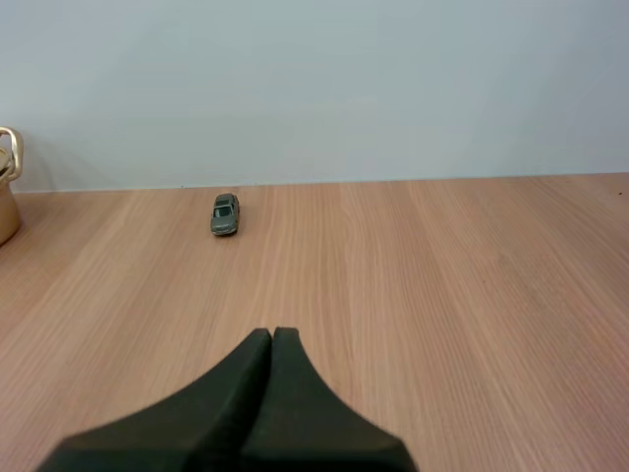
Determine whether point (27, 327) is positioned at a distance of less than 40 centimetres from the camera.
yes
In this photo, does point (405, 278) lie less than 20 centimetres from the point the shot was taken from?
no
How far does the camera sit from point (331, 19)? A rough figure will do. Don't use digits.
thirty-eight centimetres
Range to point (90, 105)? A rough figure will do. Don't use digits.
forty-three centimetres
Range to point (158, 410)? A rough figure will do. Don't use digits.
six centimetres
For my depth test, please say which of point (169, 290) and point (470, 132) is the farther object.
point (470, 132)
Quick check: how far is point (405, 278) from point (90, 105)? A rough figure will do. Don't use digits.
forty centimetres
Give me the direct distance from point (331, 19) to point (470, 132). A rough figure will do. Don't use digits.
twenty centimetres
